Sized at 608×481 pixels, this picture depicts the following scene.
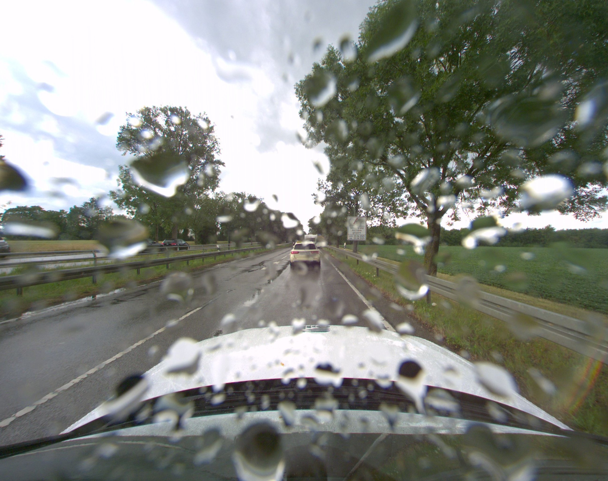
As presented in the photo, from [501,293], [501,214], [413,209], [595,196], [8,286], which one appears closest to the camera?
[8,286]

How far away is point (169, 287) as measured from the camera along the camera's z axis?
7.82 m

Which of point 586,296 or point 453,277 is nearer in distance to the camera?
point 586,296

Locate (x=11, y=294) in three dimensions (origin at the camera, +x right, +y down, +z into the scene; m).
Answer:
(-8.78, 1.62, 6.73)

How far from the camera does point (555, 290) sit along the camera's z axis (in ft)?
39.0

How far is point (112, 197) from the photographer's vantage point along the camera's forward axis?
3329 cm

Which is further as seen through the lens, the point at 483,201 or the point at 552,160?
the point at 483,201

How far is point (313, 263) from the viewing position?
41.9ft

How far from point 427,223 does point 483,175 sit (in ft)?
14.7

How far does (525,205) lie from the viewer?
11891 mm

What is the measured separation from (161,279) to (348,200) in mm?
21338

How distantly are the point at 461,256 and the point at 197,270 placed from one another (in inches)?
1549

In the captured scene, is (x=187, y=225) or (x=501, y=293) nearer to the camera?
(x=501, y=293)

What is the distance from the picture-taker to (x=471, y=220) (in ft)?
44.4

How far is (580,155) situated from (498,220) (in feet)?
29.3

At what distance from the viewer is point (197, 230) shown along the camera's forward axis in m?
52.4

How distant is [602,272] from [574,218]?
837 inches

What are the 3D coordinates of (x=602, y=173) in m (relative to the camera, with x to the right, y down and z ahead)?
(6.86, -1.50, 5.32)

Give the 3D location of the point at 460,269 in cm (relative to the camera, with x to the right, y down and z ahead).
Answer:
(1345, 260, 2006)

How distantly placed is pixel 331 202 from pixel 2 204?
3538 cm

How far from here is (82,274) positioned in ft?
23.6

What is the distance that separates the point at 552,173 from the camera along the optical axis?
6248 millimetres

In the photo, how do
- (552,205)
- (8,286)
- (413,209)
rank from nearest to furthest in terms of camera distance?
(8,286) → (552,205) → (413,209)
